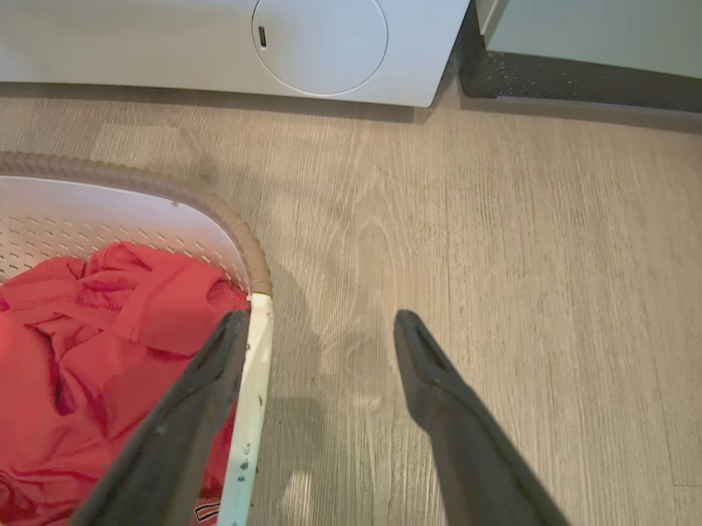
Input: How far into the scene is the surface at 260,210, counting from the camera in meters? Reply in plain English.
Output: Its depth is about 0.345 m.
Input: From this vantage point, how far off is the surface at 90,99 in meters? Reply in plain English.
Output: 0.372 m or so.
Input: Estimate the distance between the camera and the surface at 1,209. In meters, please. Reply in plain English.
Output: Estimated at 0.201 m.
